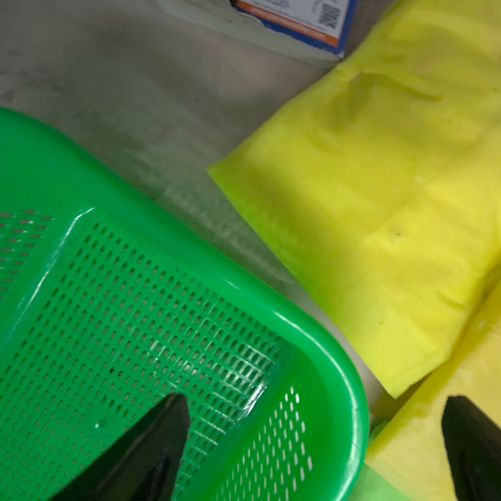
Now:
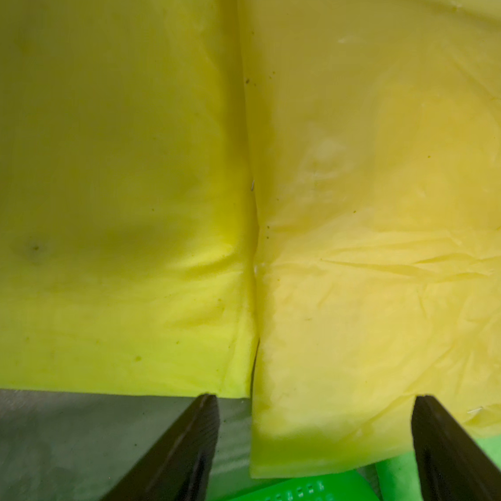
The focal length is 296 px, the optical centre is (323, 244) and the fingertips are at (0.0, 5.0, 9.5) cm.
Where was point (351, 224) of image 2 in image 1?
out of view
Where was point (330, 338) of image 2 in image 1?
[487, 398]
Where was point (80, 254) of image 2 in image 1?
[409, 251]
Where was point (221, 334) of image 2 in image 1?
[429, 345]
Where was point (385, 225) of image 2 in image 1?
out of view
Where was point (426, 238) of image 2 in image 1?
out of view
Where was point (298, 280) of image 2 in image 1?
out of view
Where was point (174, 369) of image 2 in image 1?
[384, 345]
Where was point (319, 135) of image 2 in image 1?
out of view
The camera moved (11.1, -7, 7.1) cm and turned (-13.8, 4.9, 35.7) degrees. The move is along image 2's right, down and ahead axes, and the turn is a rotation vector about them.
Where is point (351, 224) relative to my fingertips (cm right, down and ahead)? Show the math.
In image 1: out of view, so can't triangulate
Depth ≈ 13.0 cm
Right of the camera = (x − centre x) × depth ÷ focal length = (351 − 323) × 13.0 ÷ 296 = 1.2 cm
Down from the camera = (y − centre y) × depth ÷ focal length = (224 − 244) × 13.0 ÷ 296 = -0.9 cm
Offset = (right, down, depth) − fingertips = (1.2, -0.9, 13.0) − (0.0, 5.0, 9.5) = (1.2, -5.9, 3.5) cm
Between the fingers? no
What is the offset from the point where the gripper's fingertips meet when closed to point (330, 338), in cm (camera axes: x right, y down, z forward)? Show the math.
In image 1: (487, 398)
Lens distortion: small
With the camera's turn undone = (487, 398) rotated by (13.8, -4.9, -35.7) degrees = (482, 213)
Disparity in x = 482 − 330 = 152 px
Pixels from centre = 482 − 323 = 159 px
Depth = (focal length × move right − pixels from centre × move ahead) ÷ disparity = (296 × 11.1 − 159 × 7.1) ÷ 152 = (3285.6 − 1128.9) ÷ 152 = 2156.7 ÷ 152 = 14.2 cm
Right of the camera ≈ 0.3 cm
Down from the camera ≈ 4.2 cm
Offset = (right, down, depth) − fingertips = (0.3, 4.2, 14.2) − (0.0, 5.0, 9.5) = (0.3, -0.8, 4.7) cm
Between the fingers? no
